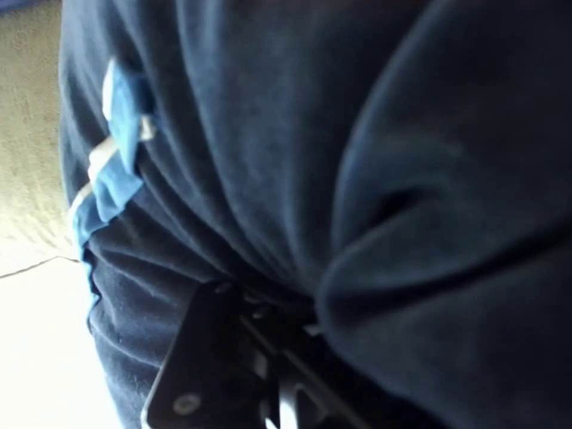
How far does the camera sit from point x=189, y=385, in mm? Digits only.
92
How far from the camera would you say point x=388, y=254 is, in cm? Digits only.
7.5
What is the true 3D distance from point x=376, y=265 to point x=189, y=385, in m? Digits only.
0.047
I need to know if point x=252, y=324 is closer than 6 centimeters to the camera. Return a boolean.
False
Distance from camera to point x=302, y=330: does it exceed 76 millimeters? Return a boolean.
True
